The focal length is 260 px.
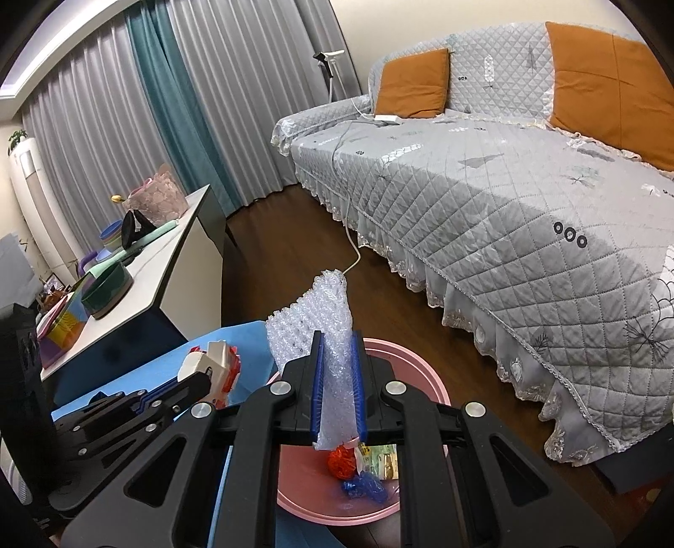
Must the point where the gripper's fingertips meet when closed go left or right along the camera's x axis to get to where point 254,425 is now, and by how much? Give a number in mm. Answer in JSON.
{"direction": "left", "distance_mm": 24}

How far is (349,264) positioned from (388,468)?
740 millimetres

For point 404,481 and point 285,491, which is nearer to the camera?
point 404,481

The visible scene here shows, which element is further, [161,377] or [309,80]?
[309,80]

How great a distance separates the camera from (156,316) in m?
0.352

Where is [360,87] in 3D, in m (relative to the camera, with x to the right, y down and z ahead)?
(0.207, -1.637, 1.798)

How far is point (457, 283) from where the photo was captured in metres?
0.471

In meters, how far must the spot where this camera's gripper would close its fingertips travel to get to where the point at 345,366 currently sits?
0.019

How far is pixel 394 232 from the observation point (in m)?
0.648

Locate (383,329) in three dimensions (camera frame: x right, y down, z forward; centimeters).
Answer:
(13.2, 14.6, 70.6)

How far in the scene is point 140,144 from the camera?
1427 millimetres

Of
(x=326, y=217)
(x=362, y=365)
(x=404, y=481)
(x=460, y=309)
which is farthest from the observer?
(x=326, y=217)

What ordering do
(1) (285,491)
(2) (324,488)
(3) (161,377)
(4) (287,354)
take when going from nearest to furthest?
(4) (287,354)
(1) (285,491)
(2) (324,488)
(3) (161,377)

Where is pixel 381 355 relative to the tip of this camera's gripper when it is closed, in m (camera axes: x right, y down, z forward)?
(0.060, 0.073, 0.213)

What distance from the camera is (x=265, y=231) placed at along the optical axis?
4.951ft

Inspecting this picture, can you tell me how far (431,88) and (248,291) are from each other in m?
1.224

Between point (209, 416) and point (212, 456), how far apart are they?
1.2 cm

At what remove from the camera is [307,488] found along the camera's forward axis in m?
0.280

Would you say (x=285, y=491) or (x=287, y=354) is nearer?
(x=287, y=354)

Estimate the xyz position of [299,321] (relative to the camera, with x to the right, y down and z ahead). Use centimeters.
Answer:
(-2.0, 2.3, 13.5)

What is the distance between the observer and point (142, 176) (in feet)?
5.140

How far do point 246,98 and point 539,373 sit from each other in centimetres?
229.6

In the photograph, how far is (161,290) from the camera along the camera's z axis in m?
0.387

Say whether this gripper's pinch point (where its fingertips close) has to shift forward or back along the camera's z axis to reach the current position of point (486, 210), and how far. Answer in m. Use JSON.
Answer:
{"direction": "forward", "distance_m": 0.188}

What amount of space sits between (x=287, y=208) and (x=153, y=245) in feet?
3.820

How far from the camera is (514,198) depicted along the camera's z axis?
10.66 inches

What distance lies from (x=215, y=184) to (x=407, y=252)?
5.887ft
